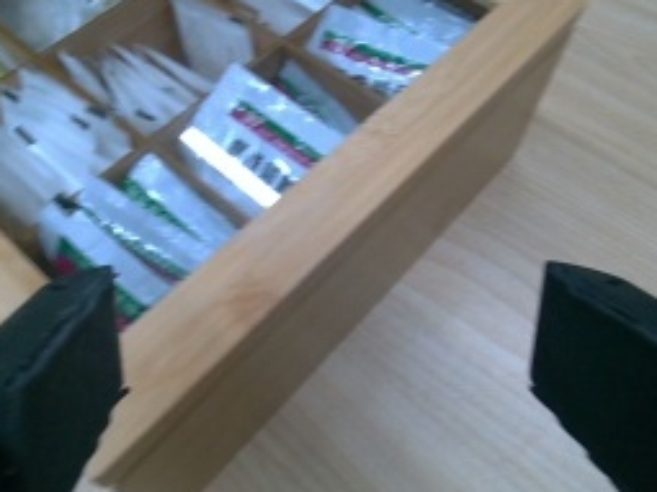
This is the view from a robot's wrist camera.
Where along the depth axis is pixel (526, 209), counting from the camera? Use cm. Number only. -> 27.3
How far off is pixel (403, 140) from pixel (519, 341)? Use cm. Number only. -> 11.0
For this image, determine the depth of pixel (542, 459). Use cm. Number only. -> 21.4
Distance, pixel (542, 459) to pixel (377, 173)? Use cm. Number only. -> 12.8
